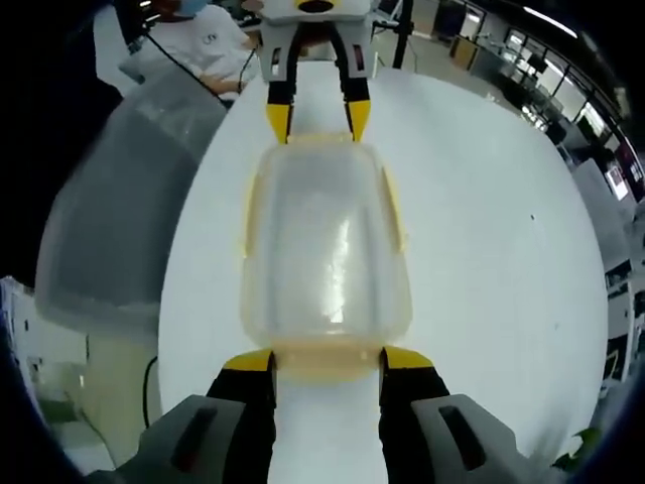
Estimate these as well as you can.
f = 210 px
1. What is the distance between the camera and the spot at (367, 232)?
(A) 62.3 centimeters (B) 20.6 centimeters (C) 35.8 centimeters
B
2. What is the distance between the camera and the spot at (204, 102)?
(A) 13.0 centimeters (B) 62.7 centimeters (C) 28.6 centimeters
C
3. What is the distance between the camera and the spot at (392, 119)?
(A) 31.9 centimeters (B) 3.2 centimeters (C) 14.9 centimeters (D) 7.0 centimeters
A
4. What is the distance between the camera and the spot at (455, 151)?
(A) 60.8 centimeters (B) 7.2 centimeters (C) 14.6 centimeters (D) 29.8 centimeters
D
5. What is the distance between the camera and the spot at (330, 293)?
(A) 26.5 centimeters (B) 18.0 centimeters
B
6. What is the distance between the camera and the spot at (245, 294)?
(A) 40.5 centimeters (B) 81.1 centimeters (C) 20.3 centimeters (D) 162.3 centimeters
C
